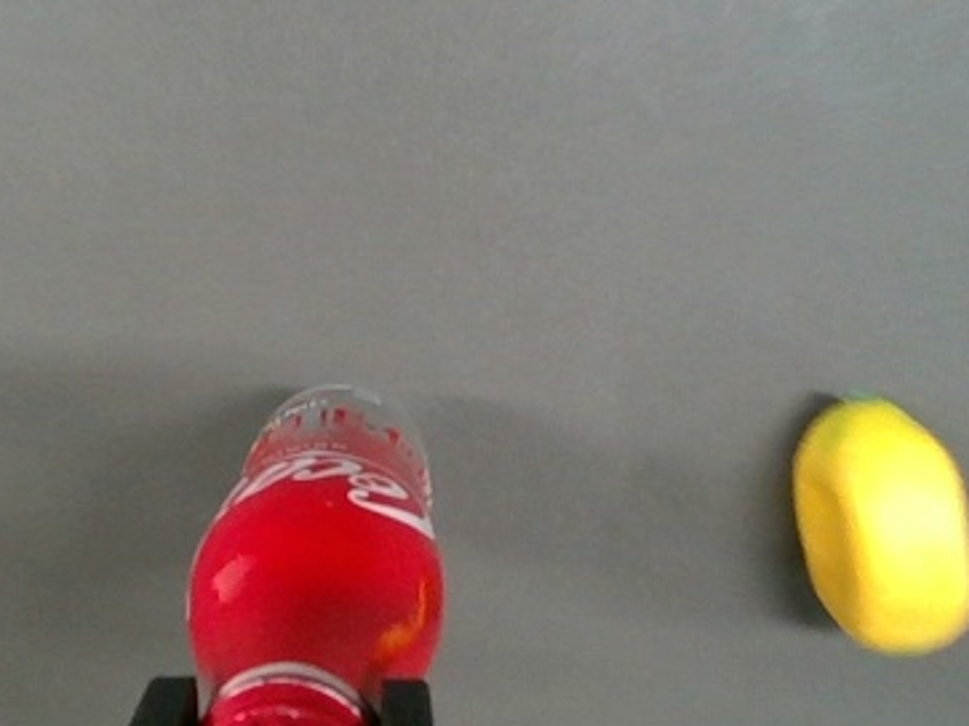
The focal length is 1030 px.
Which of the two gets the smaller horizontal pixel coordinate, the lemon or the bottle @ column 316, row 577?
the bottle
Suppose the lemon gets towed away from the bottle @ column 316, row 577. Which side of the lemon is at the front, right or left?
right
If the two objects were actually the same size, which would look smaller in the image, the lemon or the bottle @ column 316, row 577?
the lemon
Under the convention that brightness falls off with distance from the lens in a depth image, which object shows up more brightly, the bottle @ column 316, row 577 or the lemon?
the bottle
